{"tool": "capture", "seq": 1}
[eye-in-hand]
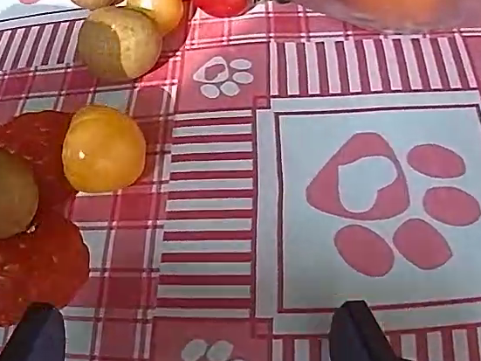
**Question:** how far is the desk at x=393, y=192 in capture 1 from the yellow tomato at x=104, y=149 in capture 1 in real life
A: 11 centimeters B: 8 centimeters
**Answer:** B

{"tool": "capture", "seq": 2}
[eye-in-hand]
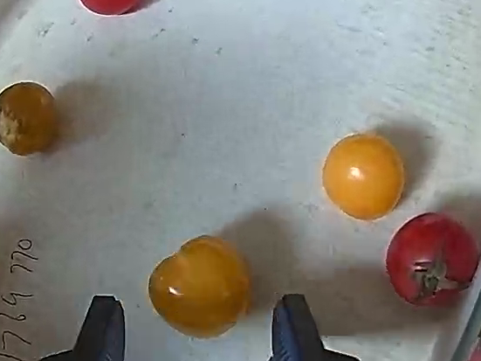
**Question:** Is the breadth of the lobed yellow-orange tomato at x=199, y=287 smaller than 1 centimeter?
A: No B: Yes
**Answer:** A

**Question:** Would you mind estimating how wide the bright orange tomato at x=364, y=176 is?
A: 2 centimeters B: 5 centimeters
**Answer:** A

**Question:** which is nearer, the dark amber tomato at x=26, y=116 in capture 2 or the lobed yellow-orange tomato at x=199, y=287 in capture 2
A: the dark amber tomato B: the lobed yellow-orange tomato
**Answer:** B

